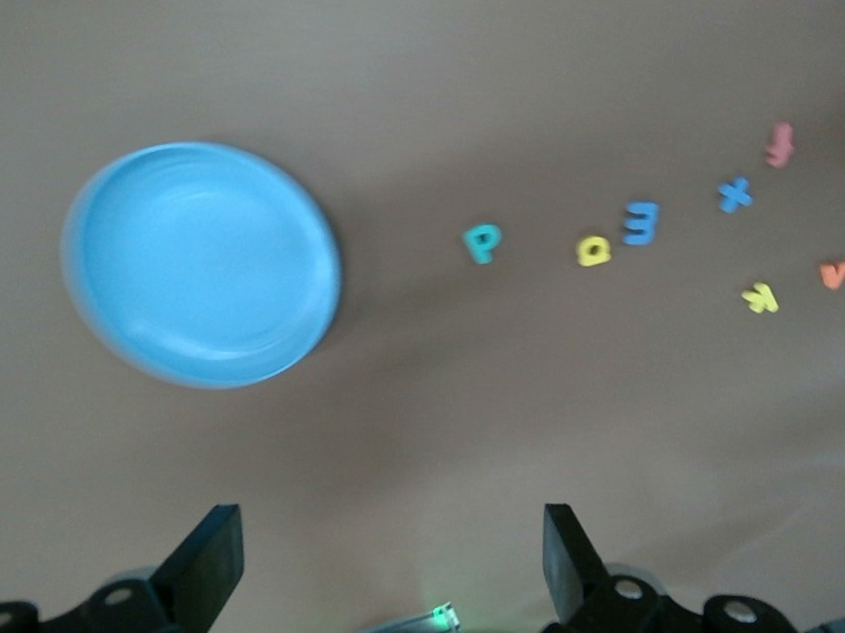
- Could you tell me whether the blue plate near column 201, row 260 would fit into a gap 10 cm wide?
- no
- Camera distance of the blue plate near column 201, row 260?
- 41.1 cm
